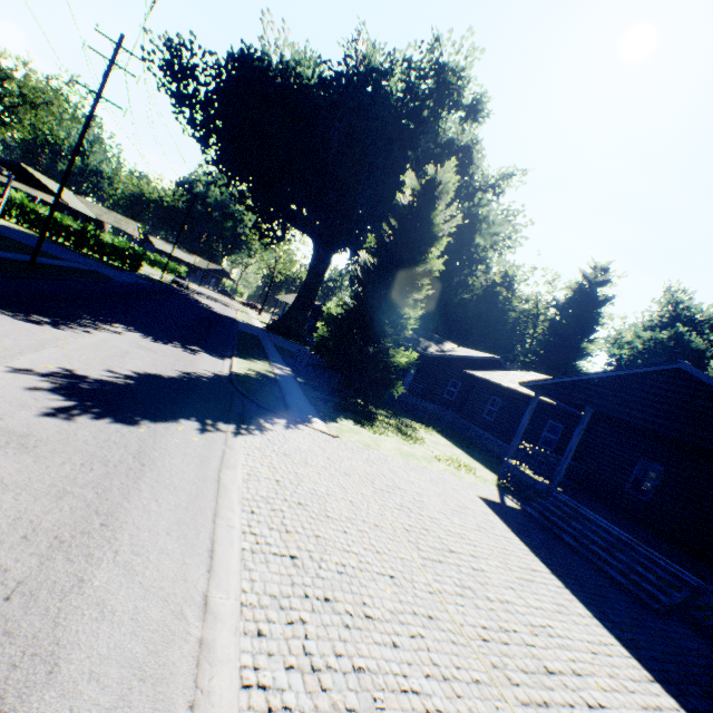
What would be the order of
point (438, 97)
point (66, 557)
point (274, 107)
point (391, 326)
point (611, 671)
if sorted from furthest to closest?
1. point (438, 97)
2. point (274, 107)
3. point (391, 326)
4. point (611, 671)
5. point (66, 557)

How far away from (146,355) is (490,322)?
4672cm

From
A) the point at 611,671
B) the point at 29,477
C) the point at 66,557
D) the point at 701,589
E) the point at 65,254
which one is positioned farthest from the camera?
the point at 65,254

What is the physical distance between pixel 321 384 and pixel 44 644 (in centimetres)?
1842

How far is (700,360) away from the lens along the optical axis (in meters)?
46.0

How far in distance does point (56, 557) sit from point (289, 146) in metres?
39.1

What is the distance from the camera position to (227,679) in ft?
10.2

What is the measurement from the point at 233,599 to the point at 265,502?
2.12 metres

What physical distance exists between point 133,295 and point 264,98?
2301 centimetres

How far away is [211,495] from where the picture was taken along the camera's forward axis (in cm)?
564

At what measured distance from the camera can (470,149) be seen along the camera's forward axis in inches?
1713

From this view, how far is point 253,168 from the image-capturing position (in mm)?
34906

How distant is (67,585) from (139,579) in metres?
0.61

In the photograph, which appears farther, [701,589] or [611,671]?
[701,589]

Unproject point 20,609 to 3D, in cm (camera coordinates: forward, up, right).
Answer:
(295, -209, -278)

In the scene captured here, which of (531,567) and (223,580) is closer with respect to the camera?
(223,580)

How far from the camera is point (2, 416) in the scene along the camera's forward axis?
5.34 m

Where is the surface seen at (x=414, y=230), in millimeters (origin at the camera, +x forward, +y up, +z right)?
(18156, 6440, 2979)

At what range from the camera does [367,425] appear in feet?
51.2

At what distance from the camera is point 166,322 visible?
62.5 feet

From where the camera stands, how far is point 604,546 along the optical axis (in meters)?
10.7

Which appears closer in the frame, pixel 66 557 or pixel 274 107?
pixel 66 557

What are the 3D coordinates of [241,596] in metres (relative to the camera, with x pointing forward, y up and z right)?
(4.01, -2.70, -1.30)
